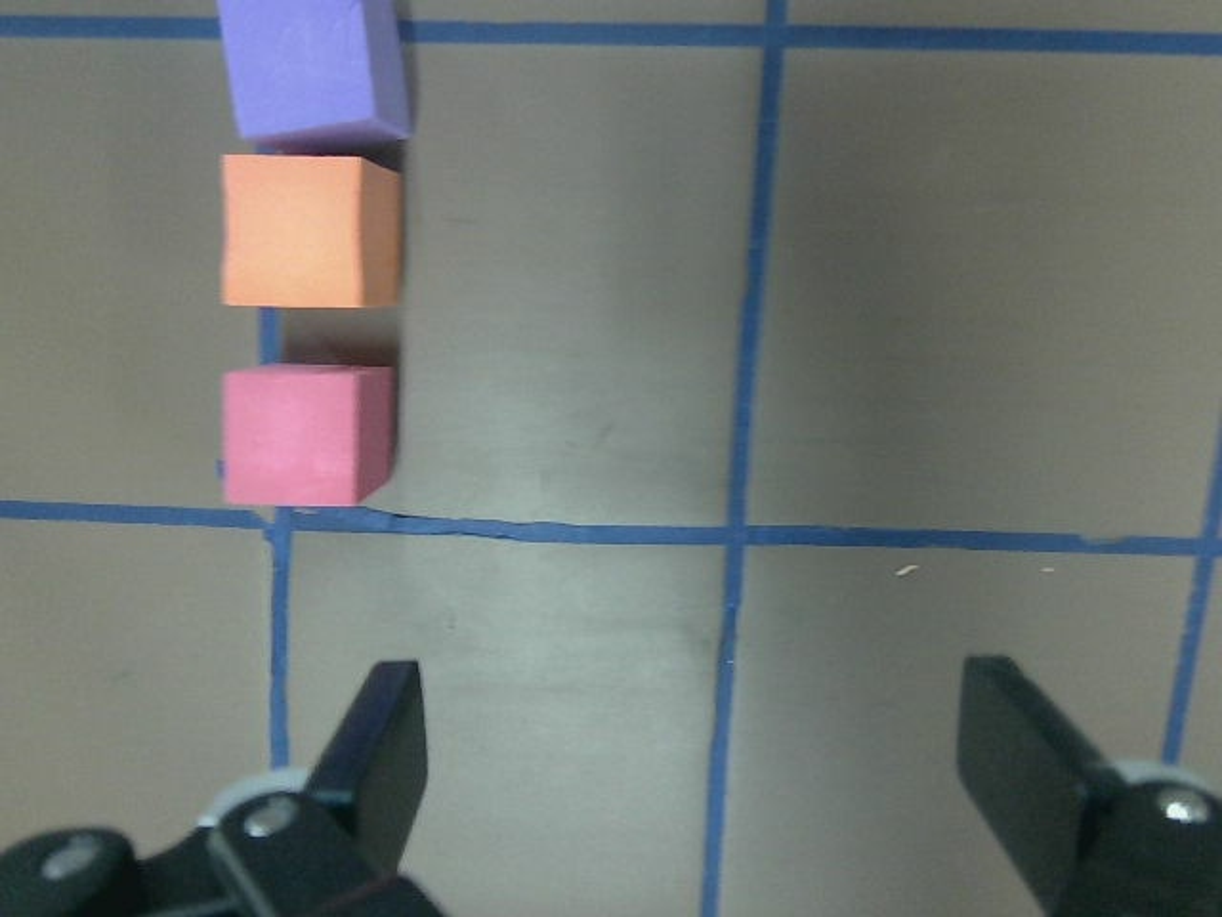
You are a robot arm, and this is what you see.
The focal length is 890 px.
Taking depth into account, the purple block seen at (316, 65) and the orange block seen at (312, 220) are 6.1 cm apart.
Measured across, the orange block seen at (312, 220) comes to 7.8 cm.
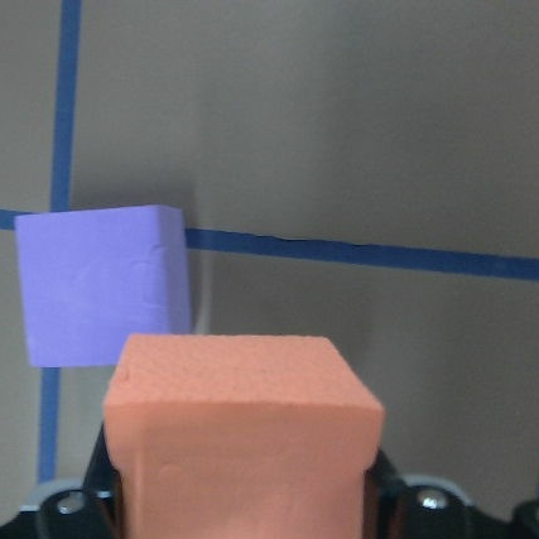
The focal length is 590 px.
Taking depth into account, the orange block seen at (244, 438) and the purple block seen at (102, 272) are 11.6 cm apart.
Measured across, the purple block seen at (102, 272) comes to 6.6 cm.
